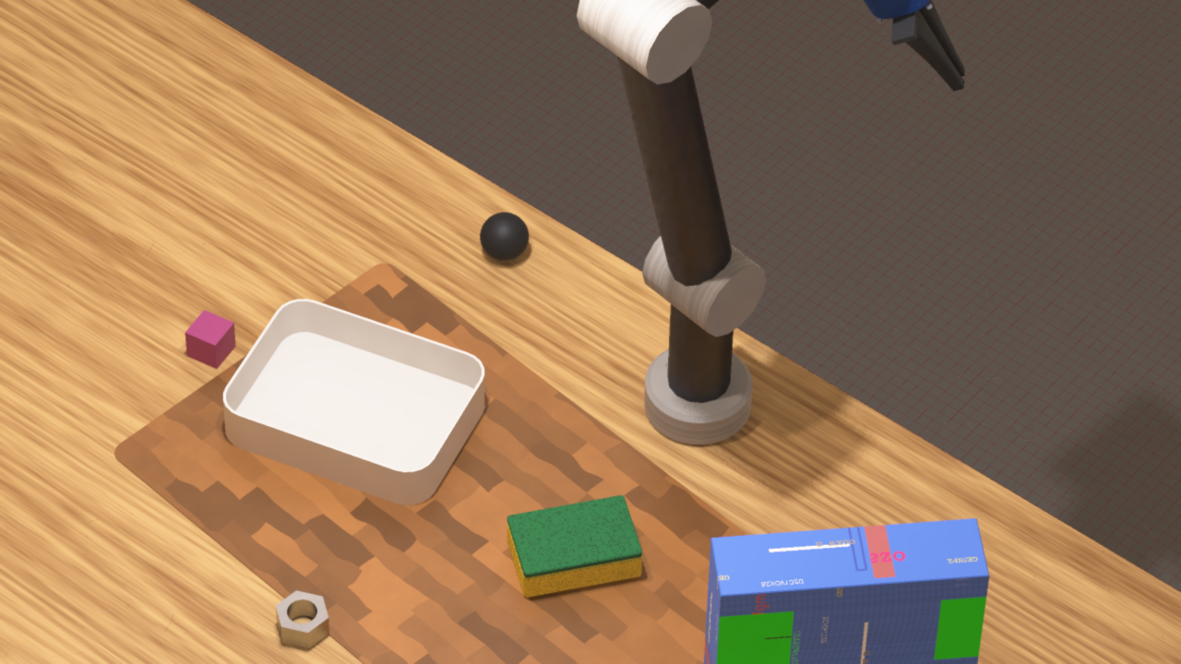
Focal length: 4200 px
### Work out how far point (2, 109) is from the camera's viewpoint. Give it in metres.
3.76 m

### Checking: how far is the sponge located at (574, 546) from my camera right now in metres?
3.39 m

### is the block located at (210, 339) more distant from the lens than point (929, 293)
No

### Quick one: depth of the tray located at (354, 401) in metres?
3.53 m

